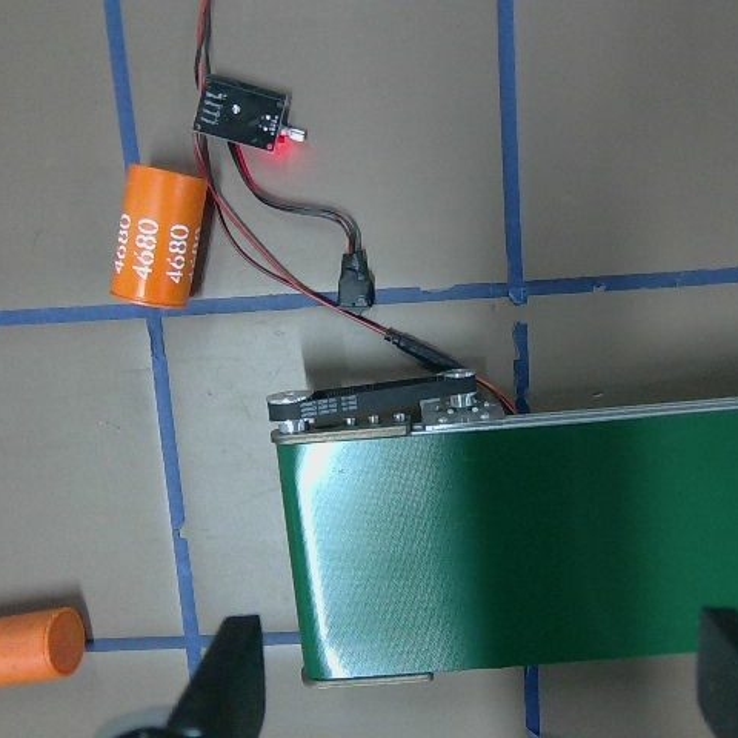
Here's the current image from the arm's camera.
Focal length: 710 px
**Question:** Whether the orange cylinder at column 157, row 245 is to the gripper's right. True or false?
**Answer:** false

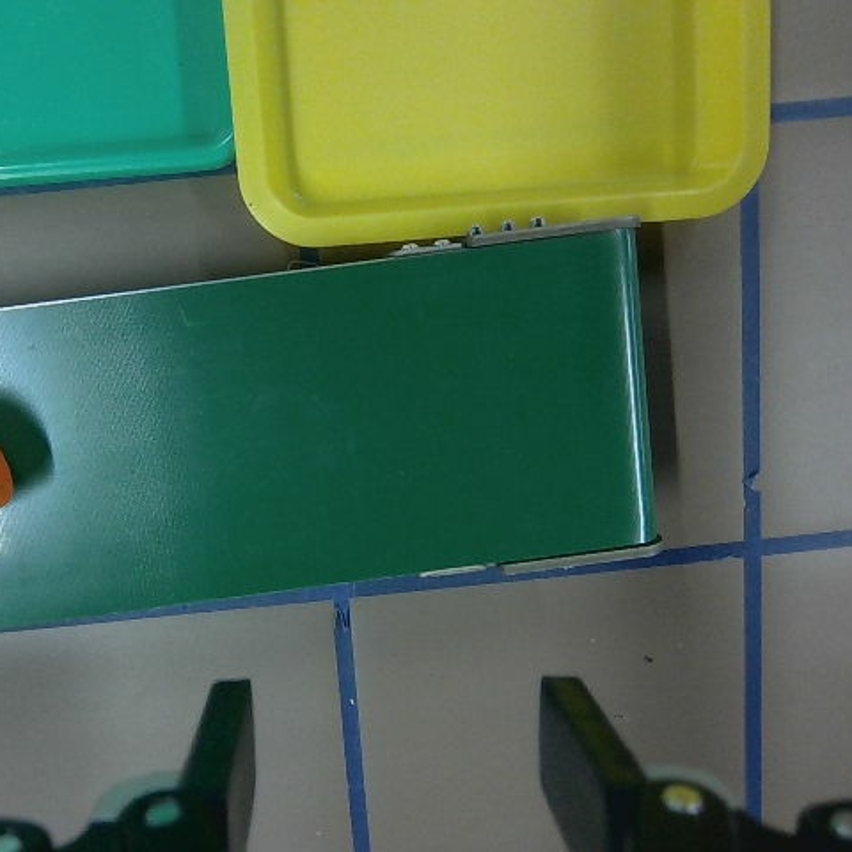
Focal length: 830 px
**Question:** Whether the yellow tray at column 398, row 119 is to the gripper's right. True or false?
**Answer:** true

